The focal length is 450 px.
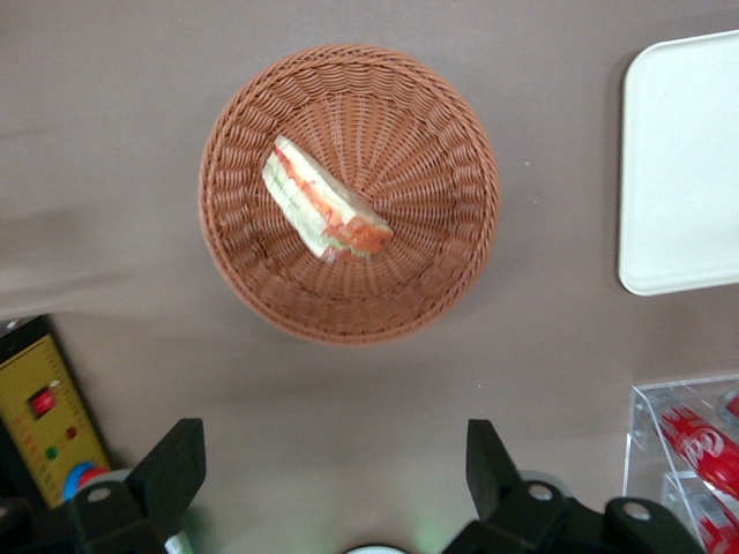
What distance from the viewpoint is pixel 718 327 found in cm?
54.3

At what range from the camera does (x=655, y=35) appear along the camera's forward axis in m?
0.442

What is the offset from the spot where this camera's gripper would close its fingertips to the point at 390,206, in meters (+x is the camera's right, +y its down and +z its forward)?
(0.032, -0.135, 0.316)

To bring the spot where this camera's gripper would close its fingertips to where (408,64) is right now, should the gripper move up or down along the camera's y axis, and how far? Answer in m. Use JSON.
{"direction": "up", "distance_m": 0.248}

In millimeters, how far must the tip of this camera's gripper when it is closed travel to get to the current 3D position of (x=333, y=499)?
522

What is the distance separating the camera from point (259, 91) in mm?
403

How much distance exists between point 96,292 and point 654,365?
2.246ft

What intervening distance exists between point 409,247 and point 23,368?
1.443ft

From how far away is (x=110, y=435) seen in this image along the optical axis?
1.919ft

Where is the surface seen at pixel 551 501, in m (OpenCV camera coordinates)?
(0.040, 0.049, 0.100)

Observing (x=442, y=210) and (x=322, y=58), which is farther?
(x=442, y=210)

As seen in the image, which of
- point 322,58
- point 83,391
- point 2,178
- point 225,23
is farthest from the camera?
point 83,391

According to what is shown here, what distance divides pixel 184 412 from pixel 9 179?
330mm

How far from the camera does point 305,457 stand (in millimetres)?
599

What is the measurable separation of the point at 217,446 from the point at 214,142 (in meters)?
0.393

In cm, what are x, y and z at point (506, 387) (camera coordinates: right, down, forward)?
(17.0, 13.2, 56.7)

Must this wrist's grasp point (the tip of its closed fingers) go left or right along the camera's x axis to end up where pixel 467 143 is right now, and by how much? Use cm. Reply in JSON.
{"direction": "right", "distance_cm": 10.3}

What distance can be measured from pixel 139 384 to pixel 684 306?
26.62 inches

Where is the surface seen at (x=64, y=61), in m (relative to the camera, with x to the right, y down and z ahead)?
(-0.308, -0.221, 0.445)

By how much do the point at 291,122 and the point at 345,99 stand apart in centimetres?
5.9

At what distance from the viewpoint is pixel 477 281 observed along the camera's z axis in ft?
1.712

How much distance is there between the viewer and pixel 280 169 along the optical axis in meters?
0.435

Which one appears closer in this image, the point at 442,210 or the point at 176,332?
the point at 442,210

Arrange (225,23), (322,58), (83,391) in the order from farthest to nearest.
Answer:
1. (83,391)
2. (225,23)
3. (322,58)

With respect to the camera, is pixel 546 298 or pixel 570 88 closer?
pixel 570 88

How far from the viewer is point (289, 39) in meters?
0.441

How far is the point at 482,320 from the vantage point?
538 mm
